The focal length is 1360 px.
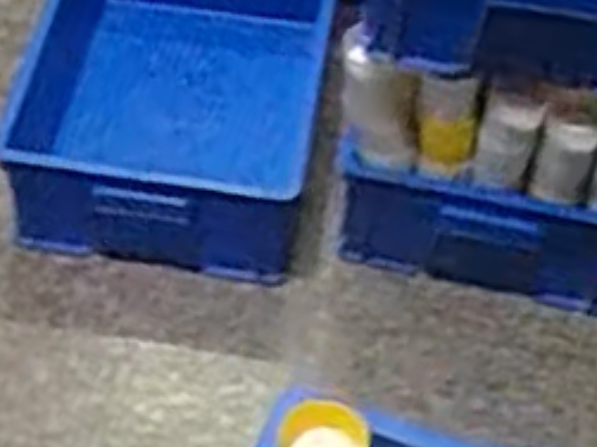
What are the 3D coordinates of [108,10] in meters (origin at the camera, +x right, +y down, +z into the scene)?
(-0.239, -0.268, 1.701)

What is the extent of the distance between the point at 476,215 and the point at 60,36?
597mm

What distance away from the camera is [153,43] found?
1.686 m

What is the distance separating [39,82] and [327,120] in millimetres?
415

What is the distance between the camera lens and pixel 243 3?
1671 mm

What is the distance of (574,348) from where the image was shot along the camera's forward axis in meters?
1.537

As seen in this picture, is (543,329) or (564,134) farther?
(543,329)

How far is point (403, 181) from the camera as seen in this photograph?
1.467 metres

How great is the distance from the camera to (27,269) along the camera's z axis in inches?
59.87

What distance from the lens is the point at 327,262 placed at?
154.2 cm

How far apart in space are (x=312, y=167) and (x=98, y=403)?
13.60 inches

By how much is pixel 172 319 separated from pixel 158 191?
143 mm

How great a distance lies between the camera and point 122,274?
151.5 cm

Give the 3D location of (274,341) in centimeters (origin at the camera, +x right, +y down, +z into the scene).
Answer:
(-2.6, 12.8, 148.3)

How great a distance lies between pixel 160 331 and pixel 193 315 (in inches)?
1.63

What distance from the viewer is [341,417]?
0.969m

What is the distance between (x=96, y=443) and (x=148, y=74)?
49.9cm

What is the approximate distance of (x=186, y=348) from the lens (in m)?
1.483

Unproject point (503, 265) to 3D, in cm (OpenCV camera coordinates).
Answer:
(22.6, 4.6, 151.4)
